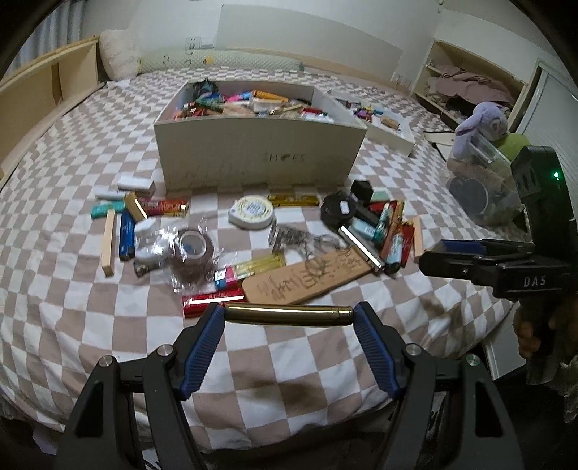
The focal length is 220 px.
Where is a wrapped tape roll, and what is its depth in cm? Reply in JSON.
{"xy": [192, 250], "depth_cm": 20.9}
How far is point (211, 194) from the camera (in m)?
0.309
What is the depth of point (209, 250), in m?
0.222
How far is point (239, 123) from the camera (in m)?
0.247
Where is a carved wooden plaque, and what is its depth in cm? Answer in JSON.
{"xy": [307, 280], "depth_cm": 23.5}
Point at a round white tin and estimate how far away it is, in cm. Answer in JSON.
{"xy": [253, 213], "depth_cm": 27.8}
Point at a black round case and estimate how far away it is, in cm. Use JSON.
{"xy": [338, 210], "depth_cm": 29.7}
